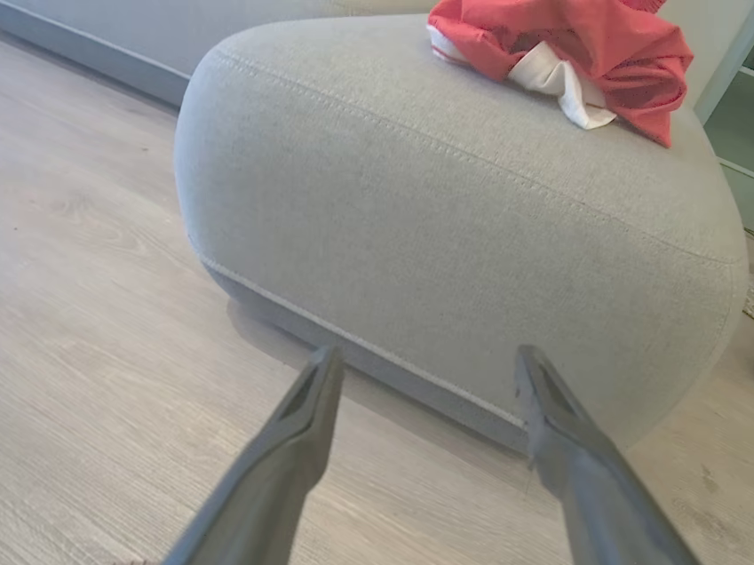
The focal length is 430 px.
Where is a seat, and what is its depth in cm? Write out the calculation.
Position in the image: (427, 205)
Opposite edges: (176, 131), (734, 326)
Size in the image = √((734 − 176)² + (326 − 131)²) = 591 px
Physical size ≈ 54.9 cm
Depth = focal length × physical size ÷ size in the image = 430 × 54.9 ÷ 591 = 39.9 cm
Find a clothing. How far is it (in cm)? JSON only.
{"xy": [586, 43], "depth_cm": 36.0}
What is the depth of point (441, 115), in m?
0.36
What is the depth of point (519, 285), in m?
0.36
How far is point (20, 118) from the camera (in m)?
0.82
